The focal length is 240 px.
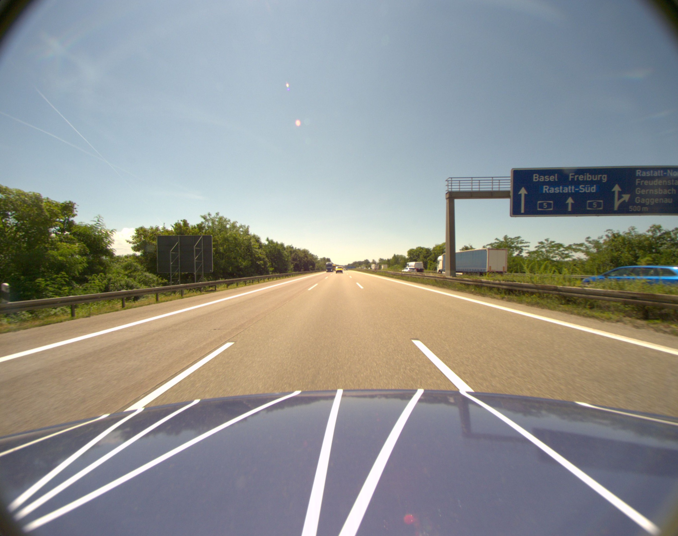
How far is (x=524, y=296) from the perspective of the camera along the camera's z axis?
33.1 ft

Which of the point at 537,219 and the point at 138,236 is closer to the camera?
the point at 537,219

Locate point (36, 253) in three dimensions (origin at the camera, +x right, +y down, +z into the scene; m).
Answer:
(-13.83, -0.78, 10.84)

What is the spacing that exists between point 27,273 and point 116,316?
754cm

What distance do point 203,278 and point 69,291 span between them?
42.7ft

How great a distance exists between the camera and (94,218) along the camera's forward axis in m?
14.5

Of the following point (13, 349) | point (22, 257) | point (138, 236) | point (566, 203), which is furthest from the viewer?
point (138, 236)

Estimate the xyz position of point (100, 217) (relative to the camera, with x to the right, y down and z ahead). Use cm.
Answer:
(-1481, -327, 1468)

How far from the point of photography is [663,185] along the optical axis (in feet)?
55.7

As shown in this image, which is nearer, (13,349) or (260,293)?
(13,349)

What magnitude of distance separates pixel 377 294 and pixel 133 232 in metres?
22.1

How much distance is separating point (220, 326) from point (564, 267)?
40659 mm

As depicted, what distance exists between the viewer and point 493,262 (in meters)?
29.7

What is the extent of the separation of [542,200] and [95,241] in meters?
30.2

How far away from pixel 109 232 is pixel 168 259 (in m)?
4.24

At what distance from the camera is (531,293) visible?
8.72 metres

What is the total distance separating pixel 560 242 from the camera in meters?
35.8

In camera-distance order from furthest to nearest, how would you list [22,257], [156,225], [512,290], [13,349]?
1. [156,225]
2. [22,257]
3. [512,290]
4. [13,349]

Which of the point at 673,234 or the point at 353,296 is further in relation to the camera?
the point at 673,234

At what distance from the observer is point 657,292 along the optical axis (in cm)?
591

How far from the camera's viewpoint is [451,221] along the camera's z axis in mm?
17573

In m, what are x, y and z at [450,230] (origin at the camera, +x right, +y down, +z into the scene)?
(8.08, -2.95, 17.55)

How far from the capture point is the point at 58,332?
273 inches
